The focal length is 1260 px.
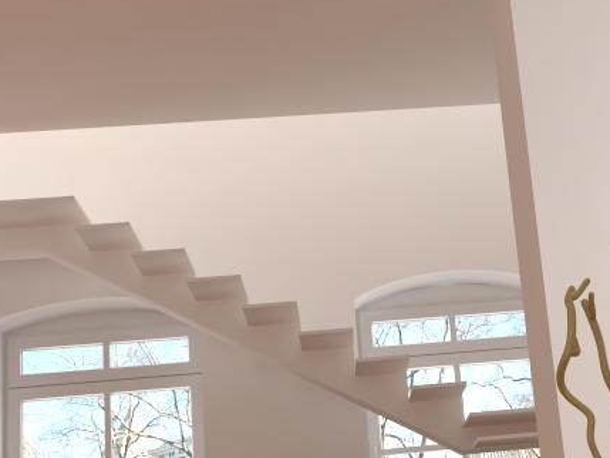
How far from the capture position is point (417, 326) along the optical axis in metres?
10.2

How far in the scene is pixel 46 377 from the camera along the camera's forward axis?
27.7ft

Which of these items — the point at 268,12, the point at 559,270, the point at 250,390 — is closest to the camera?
the point at 559,270

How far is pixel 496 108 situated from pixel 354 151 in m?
1.02

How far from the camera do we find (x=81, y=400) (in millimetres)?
10187

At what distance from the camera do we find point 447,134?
8492 millimetres

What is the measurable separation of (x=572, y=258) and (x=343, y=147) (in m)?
4.45

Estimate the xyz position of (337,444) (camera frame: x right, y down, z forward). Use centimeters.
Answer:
(21, 135, 791)

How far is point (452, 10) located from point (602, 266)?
2314 mm

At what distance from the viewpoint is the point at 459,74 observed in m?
6.82

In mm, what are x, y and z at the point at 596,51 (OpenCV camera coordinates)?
(1018, -622, 4343)

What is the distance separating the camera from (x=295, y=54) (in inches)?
255

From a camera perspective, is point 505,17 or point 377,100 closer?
point 505,17

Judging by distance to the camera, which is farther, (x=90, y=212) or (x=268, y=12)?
(x=90, y=212)

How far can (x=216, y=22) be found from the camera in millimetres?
6096

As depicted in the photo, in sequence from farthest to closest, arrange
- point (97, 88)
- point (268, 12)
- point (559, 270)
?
point (97, 88)
point (268, 12)
point (559, 270)

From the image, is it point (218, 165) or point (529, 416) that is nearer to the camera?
point (529, 416)

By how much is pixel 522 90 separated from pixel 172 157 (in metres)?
4.50

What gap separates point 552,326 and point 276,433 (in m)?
4.11

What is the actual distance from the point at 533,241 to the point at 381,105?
3.04 m

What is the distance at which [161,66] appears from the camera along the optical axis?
21.5 feet

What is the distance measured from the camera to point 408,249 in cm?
826

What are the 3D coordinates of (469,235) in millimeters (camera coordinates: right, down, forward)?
(1088, 42, 8273)
